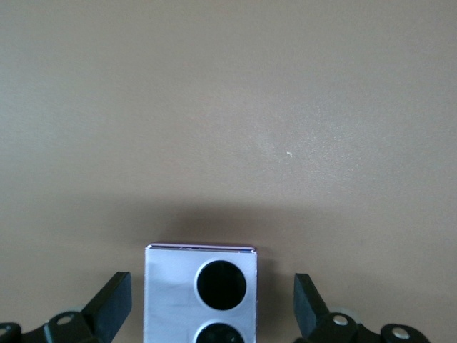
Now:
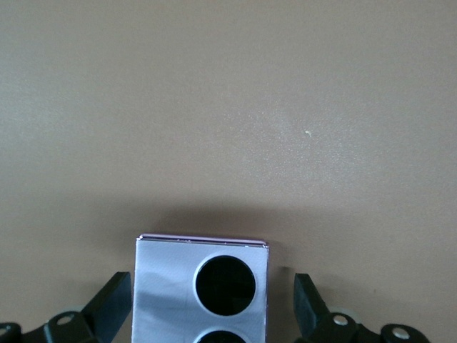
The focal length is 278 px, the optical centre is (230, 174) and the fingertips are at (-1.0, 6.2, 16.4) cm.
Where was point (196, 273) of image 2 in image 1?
[197, 276]
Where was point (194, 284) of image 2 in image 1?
[195, 285]
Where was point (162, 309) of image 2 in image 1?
[169, 306]
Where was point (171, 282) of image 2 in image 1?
[176, 283]
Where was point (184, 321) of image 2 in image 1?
[187, 315]
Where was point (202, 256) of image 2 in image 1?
[201, 261]
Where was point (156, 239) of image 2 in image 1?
[162, 247]
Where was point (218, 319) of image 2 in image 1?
[216, 313]
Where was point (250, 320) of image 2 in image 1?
[243, 313]
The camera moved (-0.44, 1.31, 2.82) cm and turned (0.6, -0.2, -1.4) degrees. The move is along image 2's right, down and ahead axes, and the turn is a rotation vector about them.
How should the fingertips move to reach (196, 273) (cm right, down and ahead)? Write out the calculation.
In image 1: (197, 276)
Lens distortion: small
With the camera's turn undone = (197, 276) rotated by (-0.6, 0.2, 1.4) degrees = (195, 278)
Shift in y = 278 - 273 = 5 px, too small to triangulate
Depth ≈ 15.0 cm
Right of the camera = (x - centre x) * depth / focal length = (196 - 230) * 15.0 / 278 = -1.8 cm
Down from the camera = (y - centre y) * depth / focal length = (273 - 174) * 15.0 / 278 = 5.3 cm
From the fingertips = (right, down, depth) - fingertips = (-1.8, 5.3, 15.0) - (-1.0, 6.2, 16.4) = (-0.8, -0.9, -1.4) cm
If I closed now, would that point be between the fingertips? yes
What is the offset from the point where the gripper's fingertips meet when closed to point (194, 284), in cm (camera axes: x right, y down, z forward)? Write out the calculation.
In image 1: (195, 285)
Lens distortion: small
With the camera's turn undone = (195, 285) rotated by (-0.6, 0.2, 1.4) degrees = (193, 287)
Shift in y = 287 - 284 = 3 px, too small to triangulate
Depth ≈ 15.0 cm
Right of the camera = (x - centre x) * depth / focal length = (194 - 230) * 15.0 / 278 = -1.9 cm
Down from the camera = (y - centre y) * depth / focal length = (284 - 174) * 15.0 / 278 = 5.9 cm
From the fingertips = (right, down, depth) - fingertips = (-1.9, 5.9, 15.0) - (-1.0, 6.2, 16.4) = (-0.9, -0.3, -1.4) cm
If I closed now, would that point be between the fingertips? yes
